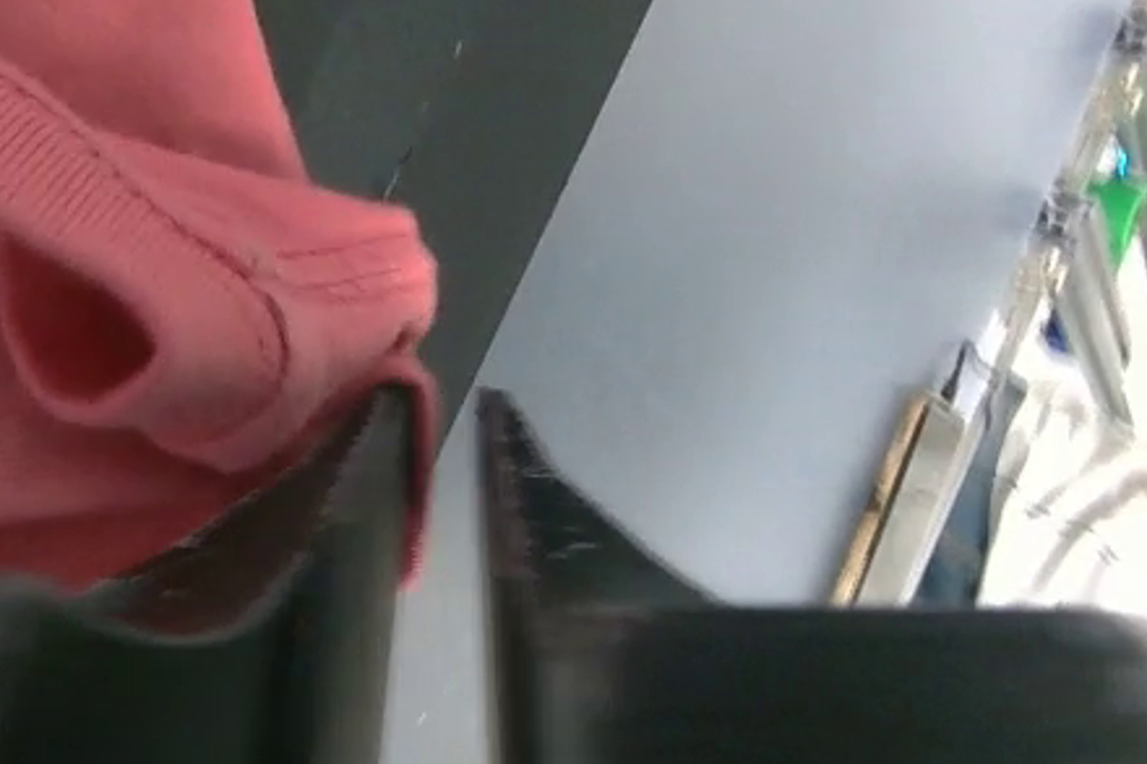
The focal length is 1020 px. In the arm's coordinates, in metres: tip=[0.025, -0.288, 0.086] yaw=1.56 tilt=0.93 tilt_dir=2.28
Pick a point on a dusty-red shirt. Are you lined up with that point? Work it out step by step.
Dusty-red shirt: pixel (11, 293)
Where the gripper would land if it went straight down: (180, 286)
Error right in the picture ≈ -0.053 m
Error up in the picture ≈ 0.027 m
Picture right, in the arm's axes = (cos(yaw), sin(yaw)) = (cos(1.56), sin(1.56)) = (0.011, 1.000)
Picture up, in the arm's axes = (-sin(yaw), cos(yaw)) = (-1.000, 0.011)
Move = error right · picture right + error up · picture up = -0.053 · (0.011, 1.000) + 0.027 · (-1.000, 0.011) = (-0.028, -0.053) m
Target = tip + move = (0.025, -0.288) + (-0.028, -0.053) = (-0.003, -0.341) m
Distance to move = √((-0.028)² + (-0.053)²) = 0.060 m
Lined up (within 0.02 m)? 0.060 ≥ 0.02, so no
